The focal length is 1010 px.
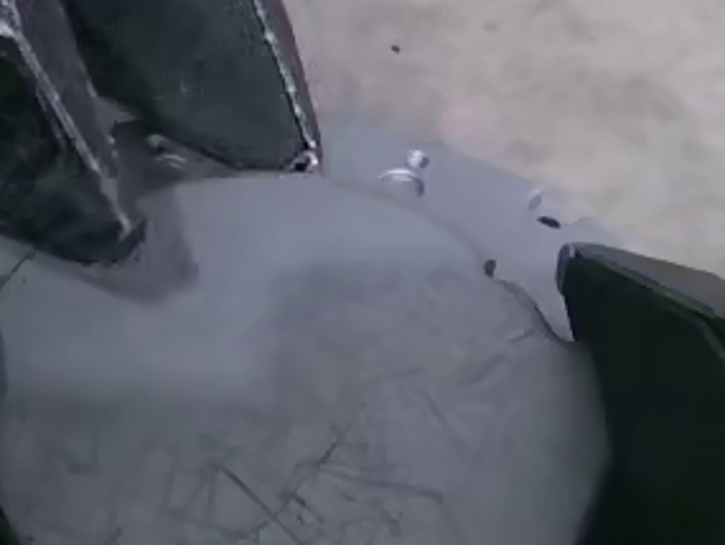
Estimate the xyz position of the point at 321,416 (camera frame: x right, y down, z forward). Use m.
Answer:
(-0.004, 0.013, 0.093)

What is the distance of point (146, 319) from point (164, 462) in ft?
0.05

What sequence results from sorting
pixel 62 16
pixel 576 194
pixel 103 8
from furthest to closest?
pixel 576 194 → pixel 103 8 → pixel 62 16

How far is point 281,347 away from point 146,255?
1.8cm

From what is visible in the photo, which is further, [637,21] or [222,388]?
[637,21]

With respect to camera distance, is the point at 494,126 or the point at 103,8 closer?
the point at 103,8

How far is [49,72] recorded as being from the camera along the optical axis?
0.252 feet

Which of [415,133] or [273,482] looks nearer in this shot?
[273,482]

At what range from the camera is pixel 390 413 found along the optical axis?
9.4 centimetres

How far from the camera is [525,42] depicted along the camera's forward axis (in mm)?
180

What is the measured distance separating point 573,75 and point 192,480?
4.45 inches

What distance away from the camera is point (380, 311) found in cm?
10.2

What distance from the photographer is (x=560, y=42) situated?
181 mm

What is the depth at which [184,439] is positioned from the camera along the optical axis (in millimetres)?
90

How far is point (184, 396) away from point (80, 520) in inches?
0.60

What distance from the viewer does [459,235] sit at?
114mm

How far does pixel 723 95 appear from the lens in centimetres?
17.6

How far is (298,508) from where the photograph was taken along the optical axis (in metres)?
0.09

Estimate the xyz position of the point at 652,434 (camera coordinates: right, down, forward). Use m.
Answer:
(0.024, 0.014, 0.091)

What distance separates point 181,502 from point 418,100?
0.10 meters

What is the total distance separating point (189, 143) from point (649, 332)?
0.191ft

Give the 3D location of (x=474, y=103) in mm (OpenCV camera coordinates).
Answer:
(18, -28, 168)

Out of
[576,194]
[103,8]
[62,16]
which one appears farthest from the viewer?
[576,194]
